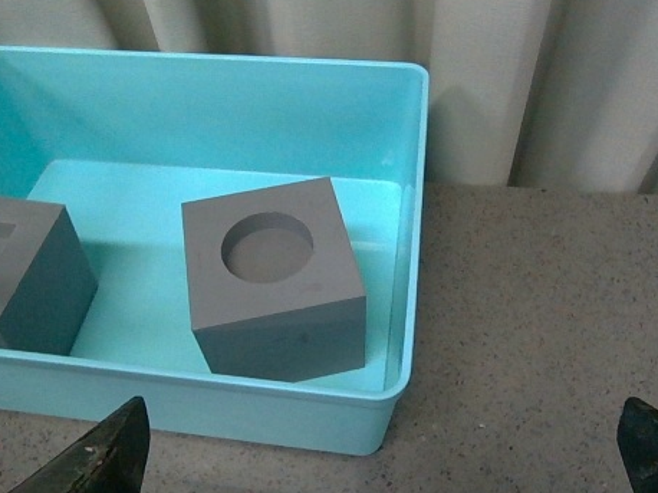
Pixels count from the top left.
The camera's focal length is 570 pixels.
The estimated depth of point (211, 397) from the camera is 26.5 cm.
Point (321, 306) sits 28.7 cm from the camera.
The distance separating point (321, 306) and point (12, 201) is roughly 20.5 cm.
A straight line from point (82, 441) to point (617, 219) would be 42.6 cm long.
Between point (572, 332) and point (211, 397), the distance is 23.3 cm.
